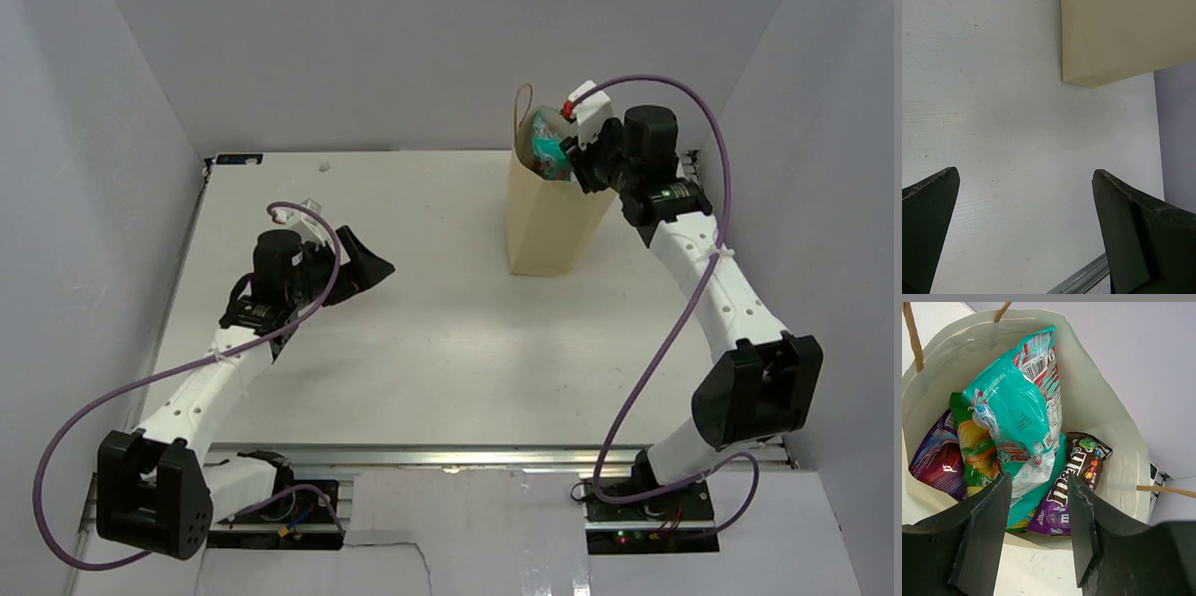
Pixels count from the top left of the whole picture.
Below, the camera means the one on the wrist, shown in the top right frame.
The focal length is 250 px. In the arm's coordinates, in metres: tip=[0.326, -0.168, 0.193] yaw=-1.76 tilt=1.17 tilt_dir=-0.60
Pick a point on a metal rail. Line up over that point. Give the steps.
Metal rail: pixel (1078, 283)
Where the gripper would land: (923, 174)
Offset right in the picture ≈ 0.287 m
Offset up in the picture ≈ -0.198 m
Picture right, in the arm's axes = (cos(yaw), sin(yaw)) = (cos(-1.76), sin(-1.76)) = (-0.188, -0.982)
Picture up, in the arm's axes = (-sin(yaw), cos(yaw)) = (0.982, -0.188)
Move = offset right · picture right + offset up · picture up = 0.287 · (-0.188, -0.982) + (-0.198) · (0.982, -0.188) = (-0.248, -0.245) m
Target = tip + move = (0.326, -0.168) + (-0.248, -0.245) = (0.078, -0.413) m
Length of the move = √((-0.248)² + (-0.245)²) = 0.349 m
Lined up before moving (within 0.02 m)? 0.349 ≥ 0.02, so no
